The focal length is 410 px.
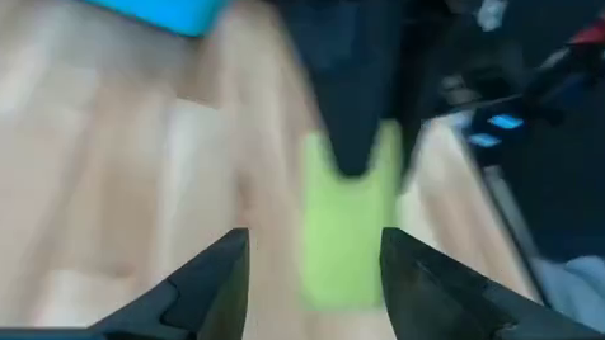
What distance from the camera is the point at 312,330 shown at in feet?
0.751

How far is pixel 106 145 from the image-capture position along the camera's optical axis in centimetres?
23.7

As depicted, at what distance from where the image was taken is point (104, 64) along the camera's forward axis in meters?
0.277

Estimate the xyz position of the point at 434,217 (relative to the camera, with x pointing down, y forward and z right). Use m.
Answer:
(0.040, 0.353, 0.111)

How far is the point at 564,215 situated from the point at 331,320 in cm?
61.6

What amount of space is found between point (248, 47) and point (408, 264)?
327mm

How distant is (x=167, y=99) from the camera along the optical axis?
11.23 inches

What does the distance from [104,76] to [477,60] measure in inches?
8.92

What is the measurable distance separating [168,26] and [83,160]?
142 millimetres

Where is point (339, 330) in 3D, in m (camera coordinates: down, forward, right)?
(0.093, 0.238, 0.021)

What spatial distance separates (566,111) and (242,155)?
56.4 centimetres

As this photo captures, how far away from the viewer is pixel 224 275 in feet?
0.248

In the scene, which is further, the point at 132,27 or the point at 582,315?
the point at 582,315

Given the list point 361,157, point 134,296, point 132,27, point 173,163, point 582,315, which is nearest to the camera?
point 361,157

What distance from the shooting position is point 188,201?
0.241m

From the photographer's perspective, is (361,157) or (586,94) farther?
(586,94)

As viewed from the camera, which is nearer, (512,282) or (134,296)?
(134,296)

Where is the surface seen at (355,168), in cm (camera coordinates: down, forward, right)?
(-0.1, 12.7, 1.6)

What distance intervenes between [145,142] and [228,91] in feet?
0.303

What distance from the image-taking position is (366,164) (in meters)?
0.126

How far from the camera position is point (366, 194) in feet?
0.441

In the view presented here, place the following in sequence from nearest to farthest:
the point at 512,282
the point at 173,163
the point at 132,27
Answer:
the point at 173,163, the point at 132,27, the point at 512,282

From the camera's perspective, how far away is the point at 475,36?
0.161 m
